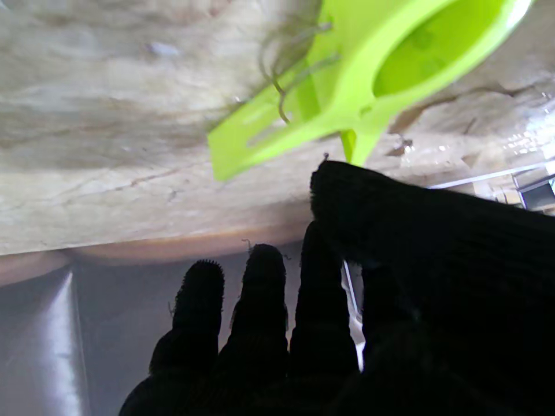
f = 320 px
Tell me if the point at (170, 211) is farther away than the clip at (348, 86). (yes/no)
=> yes
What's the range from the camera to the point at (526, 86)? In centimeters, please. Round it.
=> 20 centimeters.
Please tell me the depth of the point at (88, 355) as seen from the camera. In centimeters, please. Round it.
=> The depth is 36 centimeters.
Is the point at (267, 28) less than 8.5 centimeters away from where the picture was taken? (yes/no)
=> no
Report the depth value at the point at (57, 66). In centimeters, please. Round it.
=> Looks like 11 centimeters.
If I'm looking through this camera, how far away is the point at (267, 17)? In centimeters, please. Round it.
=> 11 centimeters.
